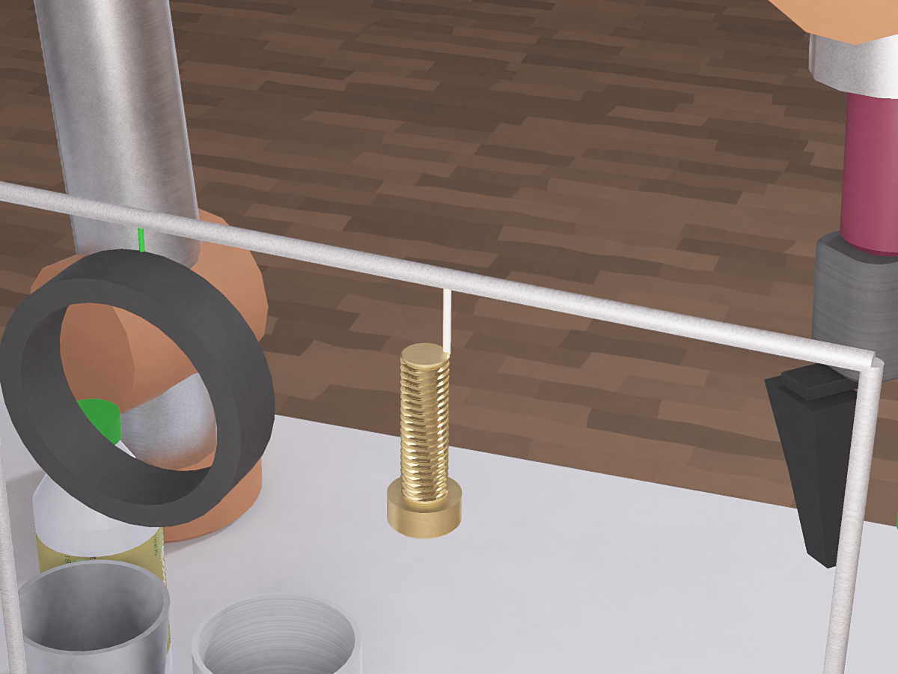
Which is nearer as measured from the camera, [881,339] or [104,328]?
[881,339]

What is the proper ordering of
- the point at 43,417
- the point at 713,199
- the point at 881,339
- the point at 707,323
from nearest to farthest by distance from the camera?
the point at 707,323 < the point at 43,417 < the point at 881,339 < the point at 713,199

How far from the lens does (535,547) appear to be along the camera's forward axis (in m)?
1.154

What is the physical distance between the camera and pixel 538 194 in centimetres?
311.1

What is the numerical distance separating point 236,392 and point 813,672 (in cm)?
51.1

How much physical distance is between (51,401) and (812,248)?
2360 millimetres

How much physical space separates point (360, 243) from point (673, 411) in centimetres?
63.9

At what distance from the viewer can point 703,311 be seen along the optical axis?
276.8cm

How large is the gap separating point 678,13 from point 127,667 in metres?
3.106

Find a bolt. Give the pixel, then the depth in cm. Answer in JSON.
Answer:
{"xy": [424, 448], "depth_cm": 63.9}

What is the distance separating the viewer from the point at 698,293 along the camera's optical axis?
281.7 cm

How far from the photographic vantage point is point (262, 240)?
0.638 m

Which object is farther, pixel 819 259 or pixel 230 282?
pixel 230 282

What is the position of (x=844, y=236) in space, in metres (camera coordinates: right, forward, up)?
(0.155, 0.781, 0.039)

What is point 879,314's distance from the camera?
2.528 ft

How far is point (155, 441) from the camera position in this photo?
1.146 meters

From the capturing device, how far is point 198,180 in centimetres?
314.4

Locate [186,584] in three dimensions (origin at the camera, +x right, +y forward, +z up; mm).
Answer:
(-147, 1118, -139)
